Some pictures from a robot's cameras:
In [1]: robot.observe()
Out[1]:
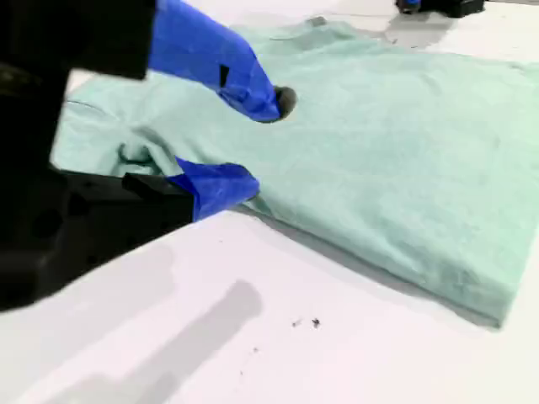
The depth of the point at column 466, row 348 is 133 mm.
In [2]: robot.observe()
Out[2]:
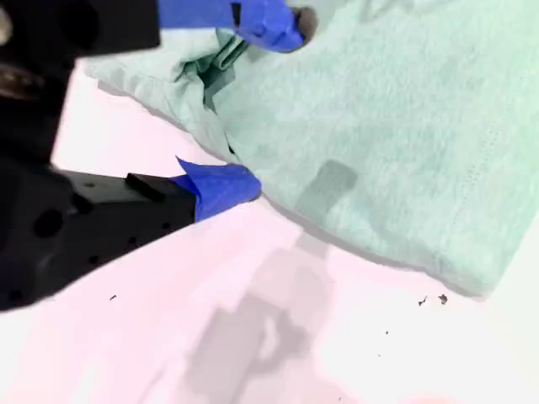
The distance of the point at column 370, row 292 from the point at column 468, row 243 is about 32 mm.
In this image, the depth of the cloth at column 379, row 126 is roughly 113 mm.
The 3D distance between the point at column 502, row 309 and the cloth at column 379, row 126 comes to 65 mm.
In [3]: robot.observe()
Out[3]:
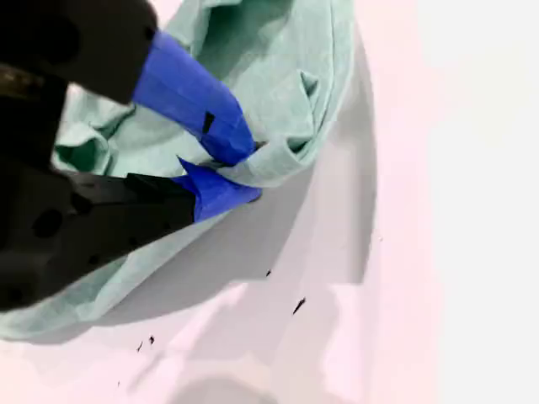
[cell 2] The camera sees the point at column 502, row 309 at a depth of 86 mm.
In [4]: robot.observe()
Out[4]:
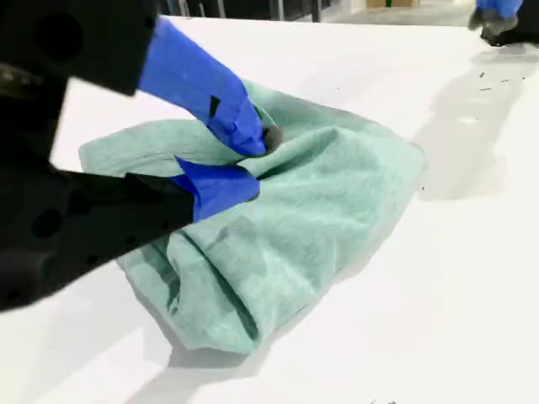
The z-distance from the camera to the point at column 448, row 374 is 74 mm.
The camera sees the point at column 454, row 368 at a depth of 75 mm.
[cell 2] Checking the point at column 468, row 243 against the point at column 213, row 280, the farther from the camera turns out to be the point at column 213, row 280.
